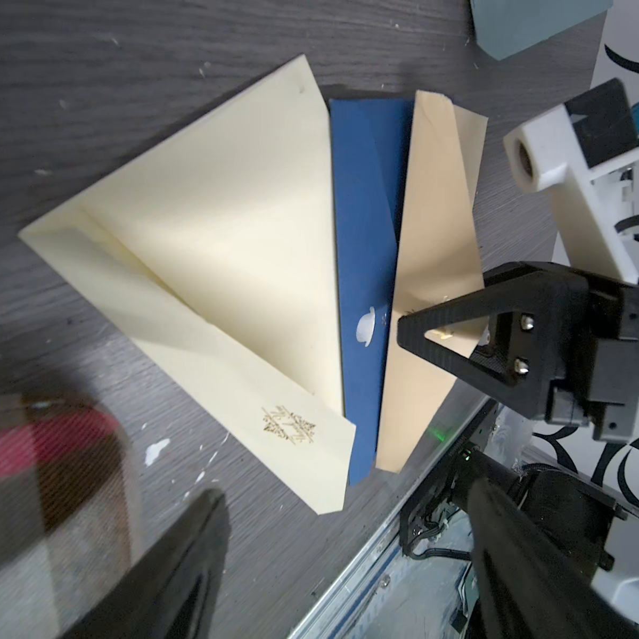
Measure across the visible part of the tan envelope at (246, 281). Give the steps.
Physical span ≈ 14.0 cm
Opposite edges: (160, 144), (351, 448)
Span in the image = √((351 - 160)² + (448 - 144)²) = 359 px
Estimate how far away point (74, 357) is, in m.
0.107
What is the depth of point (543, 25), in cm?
22.8
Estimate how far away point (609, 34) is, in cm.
42.6
